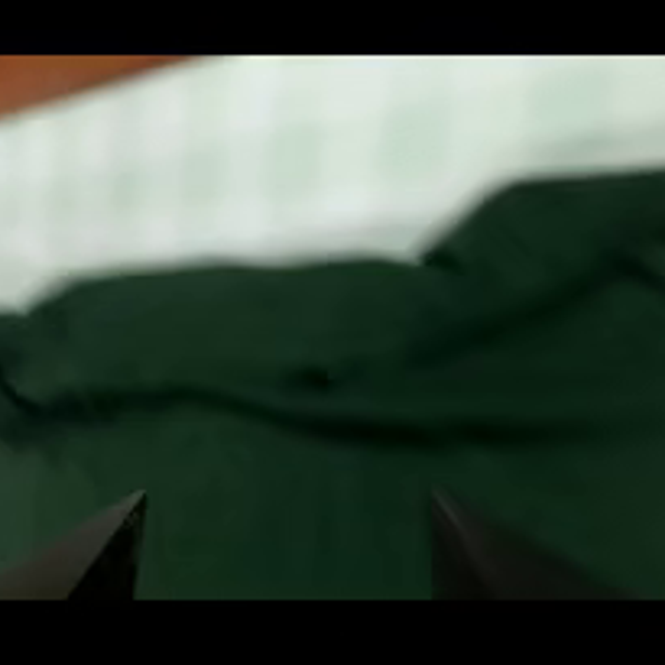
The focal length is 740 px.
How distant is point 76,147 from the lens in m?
0.570

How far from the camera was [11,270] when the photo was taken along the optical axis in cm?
61.8

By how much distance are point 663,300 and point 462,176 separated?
113mm

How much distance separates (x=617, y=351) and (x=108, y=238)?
0.368 metres

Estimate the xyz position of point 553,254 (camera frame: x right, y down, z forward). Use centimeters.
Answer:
(9.7, -3.4, 33.9)

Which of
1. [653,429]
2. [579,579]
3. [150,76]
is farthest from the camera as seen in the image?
[150,76]

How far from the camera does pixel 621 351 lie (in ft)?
1.080

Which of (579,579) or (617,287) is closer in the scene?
(579,579)

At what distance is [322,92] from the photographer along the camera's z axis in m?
0.433

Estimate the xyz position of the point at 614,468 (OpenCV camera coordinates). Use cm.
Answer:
(11.9, 5.8, 32.2)

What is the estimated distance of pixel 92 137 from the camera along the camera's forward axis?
1.832 ft

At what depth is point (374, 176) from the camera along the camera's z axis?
0.411m

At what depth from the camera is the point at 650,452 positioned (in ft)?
1.043

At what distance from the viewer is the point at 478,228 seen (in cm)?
35.9

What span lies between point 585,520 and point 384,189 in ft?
0.643

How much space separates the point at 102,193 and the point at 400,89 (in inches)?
10.04

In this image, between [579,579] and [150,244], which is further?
[150,244]

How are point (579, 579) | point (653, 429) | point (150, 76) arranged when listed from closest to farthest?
point (579, 579) < point (653, 429) < point (150, 76)

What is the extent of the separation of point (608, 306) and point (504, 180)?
80mm

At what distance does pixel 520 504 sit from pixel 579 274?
4.11 inches

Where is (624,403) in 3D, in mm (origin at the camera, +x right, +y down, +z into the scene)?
(123, 31, 324)

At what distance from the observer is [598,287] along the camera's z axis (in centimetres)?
33.4

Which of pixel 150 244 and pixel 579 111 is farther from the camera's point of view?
pixel 150 244
